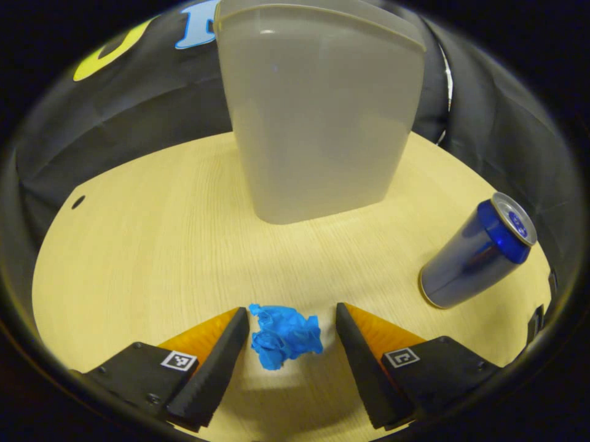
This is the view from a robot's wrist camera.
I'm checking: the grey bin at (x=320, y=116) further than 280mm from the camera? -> No.
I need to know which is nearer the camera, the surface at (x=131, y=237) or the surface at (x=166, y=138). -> surface at (x=131, y=237)
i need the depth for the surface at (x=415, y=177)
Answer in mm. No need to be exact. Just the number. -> 324
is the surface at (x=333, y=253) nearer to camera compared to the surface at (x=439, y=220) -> Yes.
